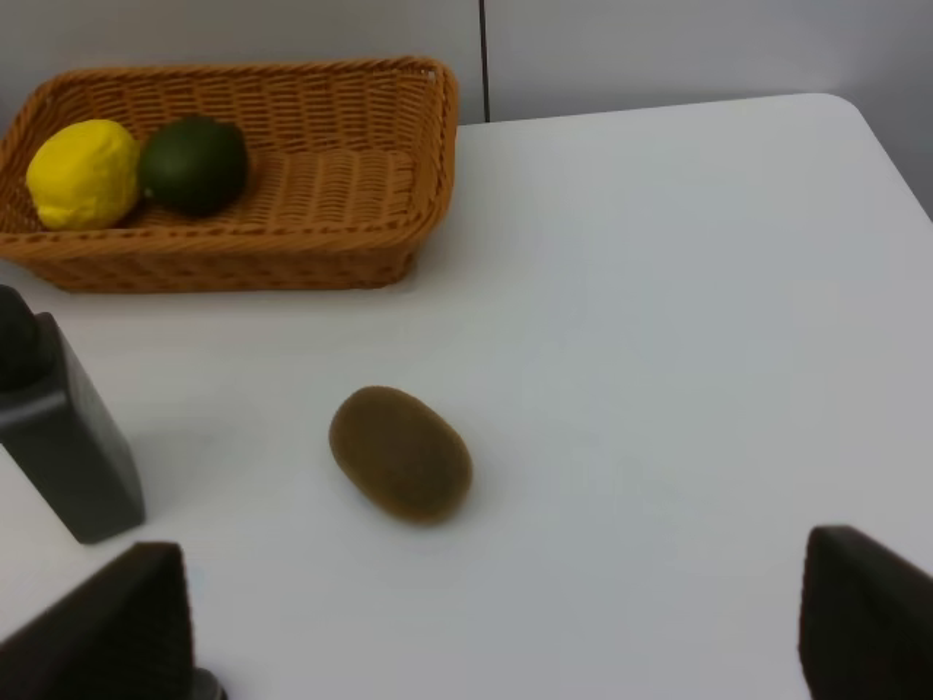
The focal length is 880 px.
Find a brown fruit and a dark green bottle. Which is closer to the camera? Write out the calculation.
Brown fruit: pixel (401, 452), depth ≈ 42.6 cm
Dark green bottle: pixel (59, 432), depth ≈ 38.2 cm
Depths: 38.2 < 42.6
Closer: dark green bottle
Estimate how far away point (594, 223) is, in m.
0.600
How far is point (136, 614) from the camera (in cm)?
10.3
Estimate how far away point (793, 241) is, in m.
0.573
